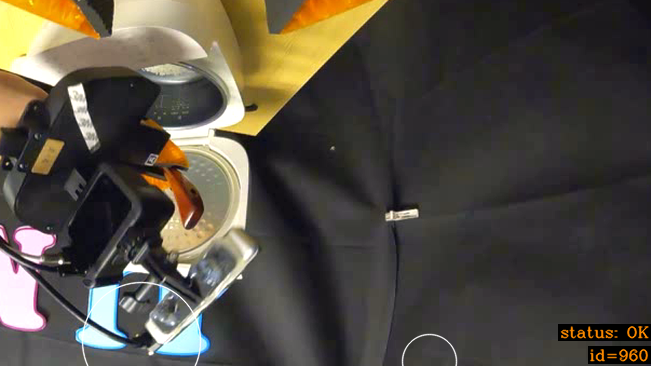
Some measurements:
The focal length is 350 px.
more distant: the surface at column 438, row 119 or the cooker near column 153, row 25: the surface at column 438, row 119
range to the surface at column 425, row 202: 0.907 m
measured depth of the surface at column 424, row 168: 0.925 m
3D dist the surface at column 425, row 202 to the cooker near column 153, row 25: 0.803 m
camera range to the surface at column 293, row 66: 0.590 m
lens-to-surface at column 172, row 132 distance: 0.525 m
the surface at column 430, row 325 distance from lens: 0.808 m
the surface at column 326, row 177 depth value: 0.986 m
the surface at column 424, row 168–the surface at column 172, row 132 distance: 0.663 m
